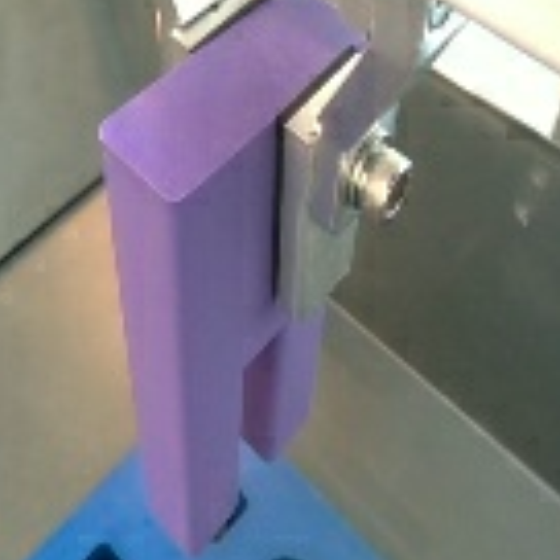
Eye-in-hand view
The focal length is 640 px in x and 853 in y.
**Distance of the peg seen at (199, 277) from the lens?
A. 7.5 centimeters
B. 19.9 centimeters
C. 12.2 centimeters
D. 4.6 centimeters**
C.

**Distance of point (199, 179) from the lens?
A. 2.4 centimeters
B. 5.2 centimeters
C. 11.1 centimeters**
C.

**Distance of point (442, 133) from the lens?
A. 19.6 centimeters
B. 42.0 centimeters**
B.

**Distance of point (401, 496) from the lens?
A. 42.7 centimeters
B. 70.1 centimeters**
A.

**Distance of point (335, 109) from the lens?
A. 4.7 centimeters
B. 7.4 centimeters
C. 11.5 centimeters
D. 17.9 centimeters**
C.

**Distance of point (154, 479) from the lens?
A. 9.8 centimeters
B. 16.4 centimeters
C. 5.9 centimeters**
B.

